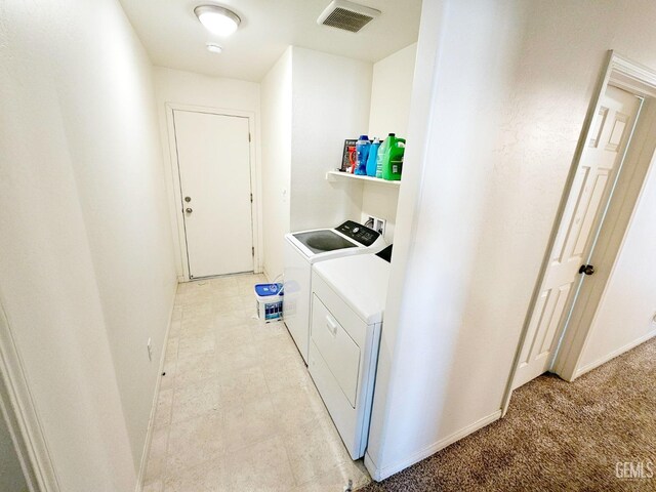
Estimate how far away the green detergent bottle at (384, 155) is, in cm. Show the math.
Edges: (389, 133), (377, 178)
Actual span ≈ 29.8 cm
Apparent span = √((389 − 377)² + (178 − 133)²) = 47 px
Focal length ≈ 270 px
Depth = focal length × actual span ÷ apparent span = 270 × 29.8 ÷ 47 = 171.2 cm
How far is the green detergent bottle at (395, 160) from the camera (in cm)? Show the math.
Edges: (394, 134), (388, 180)
Actual span ≈ 28.3 cm
Apparent span = √((394 − 388)² + (180 − 134)²) = 46 px
Depth = focal length × actual span ÷ apparent span = 270 × 28.3 ÷ 46 = 166.1 cm
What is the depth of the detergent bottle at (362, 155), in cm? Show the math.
Edges: (364, 135), (358, 175)
Actual span ≈ 30.0 cm
Apparent span = √((364 − 358)² + (175 − 135)²) = 40 px
Depth = focal length × actual span ÷ apparent span = 270 × 30.0 ÷ 40 = 202.5 cm
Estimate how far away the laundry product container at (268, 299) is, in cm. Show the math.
Edges: (268, 282), (268, 321)
Actual span ≈ 36.7 cm
Apparent span = 321 − 282 = 39 px
Depth = focal length × actual span ÷ apparent span = 270 × 36.7 ÷ 39 = 254.1 cm
